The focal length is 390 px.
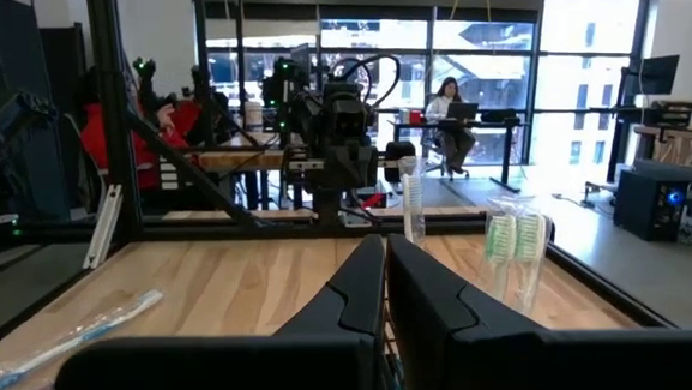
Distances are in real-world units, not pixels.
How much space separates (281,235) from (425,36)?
4311 millimetres

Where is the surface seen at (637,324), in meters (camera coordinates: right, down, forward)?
(0.340, 0.151, 0.447)

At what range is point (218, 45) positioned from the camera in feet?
13.772

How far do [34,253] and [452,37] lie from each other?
461.8 centimetres

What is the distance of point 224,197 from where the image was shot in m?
0.713

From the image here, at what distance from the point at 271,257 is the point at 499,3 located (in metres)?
4.752

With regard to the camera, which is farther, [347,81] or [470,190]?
[470,190]

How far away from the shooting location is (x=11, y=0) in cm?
275.2

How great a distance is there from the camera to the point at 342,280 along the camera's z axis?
77mm

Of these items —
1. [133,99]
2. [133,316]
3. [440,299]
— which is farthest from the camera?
[133,99]

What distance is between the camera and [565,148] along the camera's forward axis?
4753 millimetres

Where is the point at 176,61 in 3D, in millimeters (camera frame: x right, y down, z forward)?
(-1497, -1179, 3457)

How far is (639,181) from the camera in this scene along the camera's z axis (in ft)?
9.456

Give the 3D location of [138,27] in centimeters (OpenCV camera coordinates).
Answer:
(-180.2, -145.8, 338.1)

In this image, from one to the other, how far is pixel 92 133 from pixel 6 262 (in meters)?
1.566

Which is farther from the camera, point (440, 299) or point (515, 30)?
point (515, 30)

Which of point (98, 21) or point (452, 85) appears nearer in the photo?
point (98, 21)

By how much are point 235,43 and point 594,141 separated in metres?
4.367

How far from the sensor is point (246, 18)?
4.374 meters

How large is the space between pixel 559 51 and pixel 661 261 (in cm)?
297.3

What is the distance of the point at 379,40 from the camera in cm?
445.6

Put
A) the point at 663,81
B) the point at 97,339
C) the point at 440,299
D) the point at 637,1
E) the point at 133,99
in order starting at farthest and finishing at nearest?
the point at 637,1, the point at 663,81, the point at 133,99, the point at 97,339, the point at 440,299

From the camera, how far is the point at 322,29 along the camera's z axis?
4.408 m
